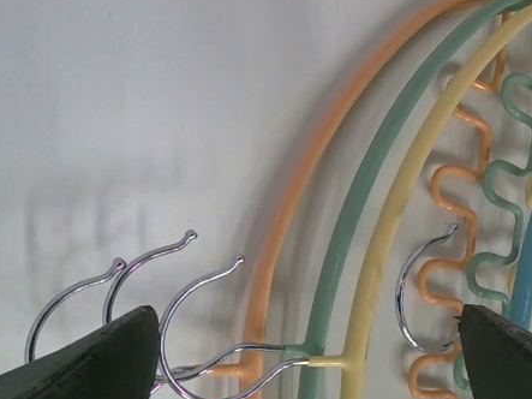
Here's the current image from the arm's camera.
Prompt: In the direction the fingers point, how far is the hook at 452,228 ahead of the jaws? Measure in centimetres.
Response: 9.7

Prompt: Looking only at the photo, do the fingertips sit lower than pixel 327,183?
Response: yes

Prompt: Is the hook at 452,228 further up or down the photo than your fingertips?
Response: up

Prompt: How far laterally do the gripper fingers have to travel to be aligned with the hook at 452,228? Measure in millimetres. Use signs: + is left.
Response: -72

